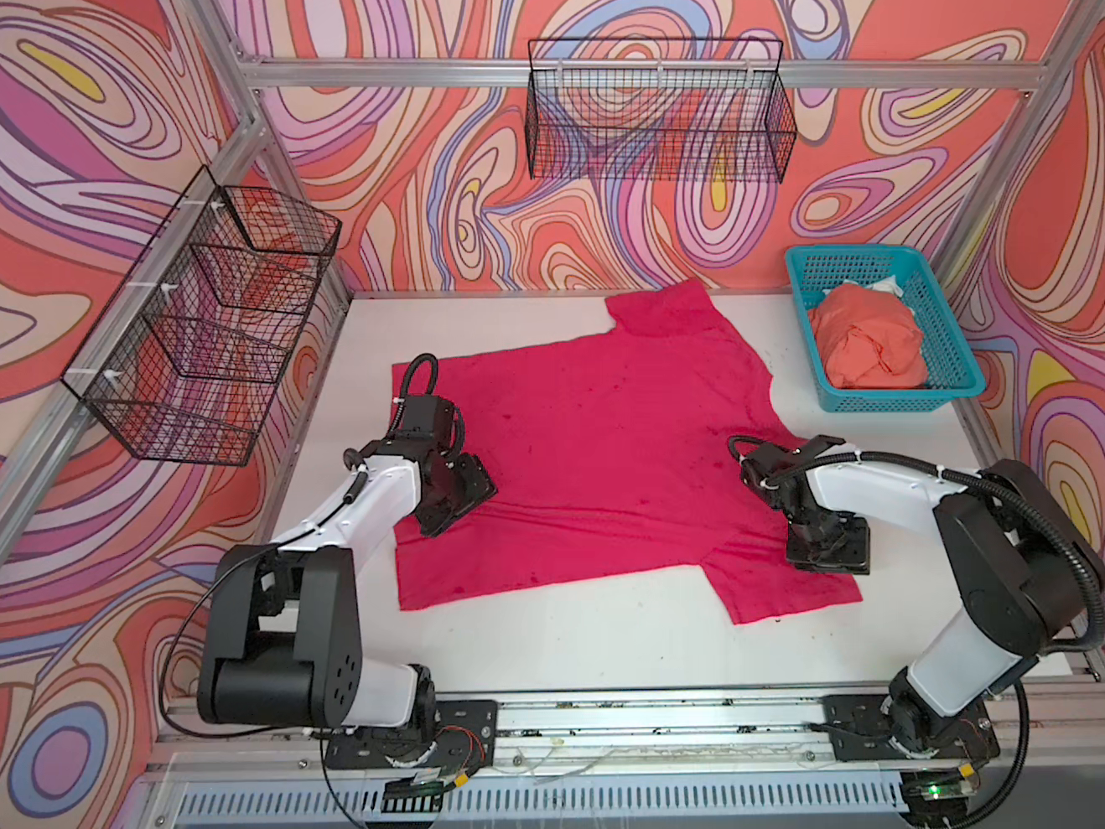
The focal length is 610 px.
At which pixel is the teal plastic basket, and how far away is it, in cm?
(810, 273), 120.7 cm
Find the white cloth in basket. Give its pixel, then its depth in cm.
(893, 290), 120.3 cm
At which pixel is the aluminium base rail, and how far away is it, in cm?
(654, 761), 73.6 cm
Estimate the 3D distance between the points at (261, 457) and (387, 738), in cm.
51.6
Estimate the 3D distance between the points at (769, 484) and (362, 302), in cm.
93.4
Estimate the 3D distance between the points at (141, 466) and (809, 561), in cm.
84.3
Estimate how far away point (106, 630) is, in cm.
67.6
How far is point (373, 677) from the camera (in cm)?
56.2
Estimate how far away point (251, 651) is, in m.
0.438
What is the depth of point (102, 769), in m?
0.663
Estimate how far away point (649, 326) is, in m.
1.186
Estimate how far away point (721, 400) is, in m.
1.068
